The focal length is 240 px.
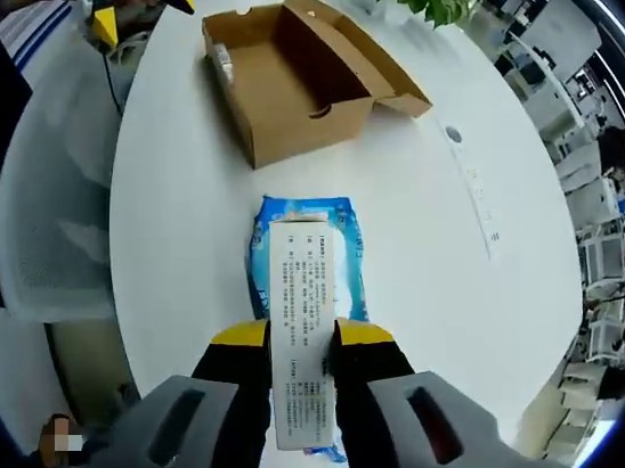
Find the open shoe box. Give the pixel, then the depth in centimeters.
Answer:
(297, 66), 34.9 centimeters

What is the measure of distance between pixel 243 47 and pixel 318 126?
285mm

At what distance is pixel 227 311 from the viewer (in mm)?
252

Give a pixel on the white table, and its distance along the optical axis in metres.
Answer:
[187,208], 0.269 metres

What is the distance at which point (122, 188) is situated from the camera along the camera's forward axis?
0.255 metres

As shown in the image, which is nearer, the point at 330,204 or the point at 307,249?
the point at 307,249

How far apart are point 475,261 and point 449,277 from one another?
6.6 cm

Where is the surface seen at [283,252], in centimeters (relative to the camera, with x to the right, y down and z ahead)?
(-1.2, 0.8, 10.0)

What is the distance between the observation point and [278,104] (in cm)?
32.2

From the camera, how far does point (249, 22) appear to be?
0.295 m

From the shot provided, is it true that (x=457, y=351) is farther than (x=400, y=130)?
No

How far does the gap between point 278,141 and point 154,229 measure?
0.189 metres

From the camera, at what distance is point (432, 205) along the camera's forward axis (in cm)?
33.3

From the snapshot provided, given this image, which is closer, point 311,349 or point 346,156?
point 311,349

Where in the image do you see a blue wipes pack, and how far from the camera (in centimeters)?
(348, 252), 25.6 centimeters

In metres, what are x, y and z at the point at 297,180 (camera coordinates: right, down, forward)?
(-0.020, -0.069, 0.302)

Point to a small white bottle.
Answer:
(222, 58)

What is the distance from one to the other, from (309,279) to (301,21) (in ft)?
1.333

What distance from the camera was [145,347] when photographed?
219mm

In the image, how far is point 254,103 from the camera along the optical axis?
12.42 inches

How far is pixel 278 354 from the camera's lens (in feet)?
0.297

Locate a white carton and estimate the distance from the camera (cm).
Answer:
(303,328), 9.4 cm
